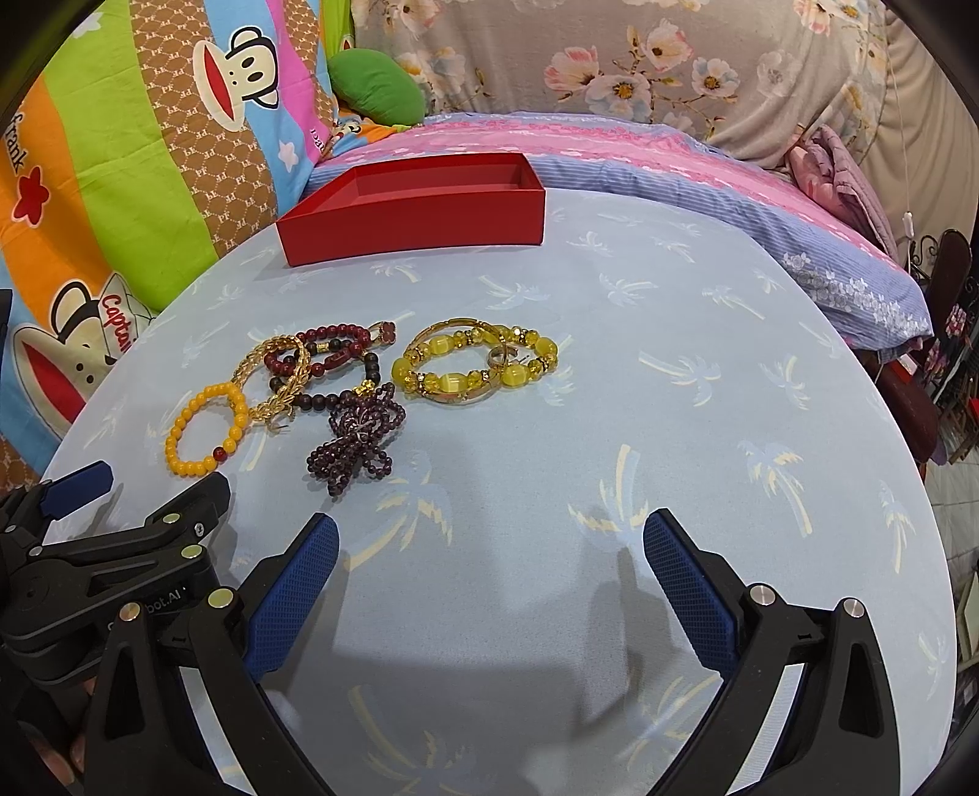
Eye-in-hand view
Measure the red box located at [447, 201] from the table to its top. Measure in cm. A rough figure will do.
5 centimeters

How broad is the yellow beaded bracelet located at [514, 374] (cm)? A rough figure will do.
4 centimeters

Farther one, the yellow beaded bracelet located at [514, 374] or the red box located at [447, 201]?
the red box

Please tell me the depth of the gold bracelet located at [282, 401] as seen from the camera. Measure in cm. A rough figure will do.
17 centimeters

